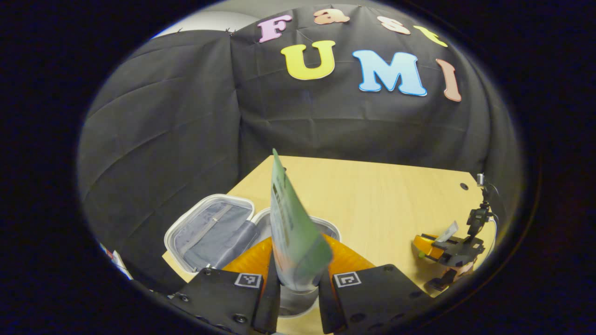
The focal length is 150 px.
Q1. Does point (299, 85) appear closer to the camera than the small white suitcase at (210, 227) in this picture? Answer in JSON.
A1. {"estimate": false}

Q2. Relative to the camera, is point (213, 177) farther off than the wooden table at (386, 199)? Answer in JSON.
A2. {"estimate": true}

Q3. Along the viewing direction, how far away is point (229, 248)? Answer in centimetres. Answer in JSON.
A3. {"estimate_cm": 27.9}

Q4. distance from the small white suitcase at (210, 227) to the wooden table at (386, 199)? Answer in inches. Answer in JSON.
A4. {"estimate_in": 24.1}

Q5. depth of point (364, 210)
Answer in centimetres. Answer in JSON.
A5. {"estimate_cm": 45.2}

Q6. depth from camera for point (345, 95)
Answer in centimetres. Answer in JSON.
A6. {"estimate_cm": 75.6}

